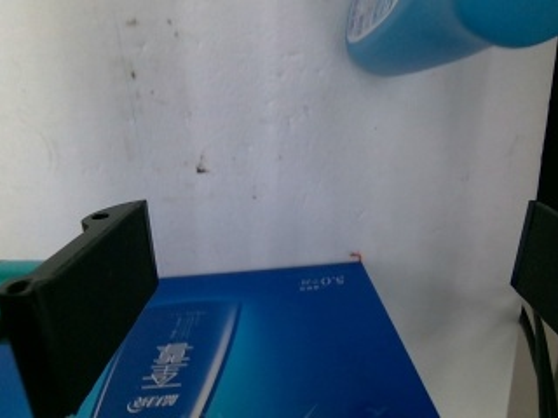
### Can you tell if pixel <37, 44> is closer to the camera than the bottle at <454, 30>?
nope

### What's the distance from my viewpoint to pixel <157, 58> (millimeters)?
253 mm

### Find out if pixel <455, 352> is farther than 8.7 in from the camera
yep

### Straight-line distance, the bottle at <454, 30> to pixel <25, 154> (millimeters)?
278 mm

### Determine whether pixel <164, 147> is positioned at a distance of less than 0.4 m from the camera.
yep

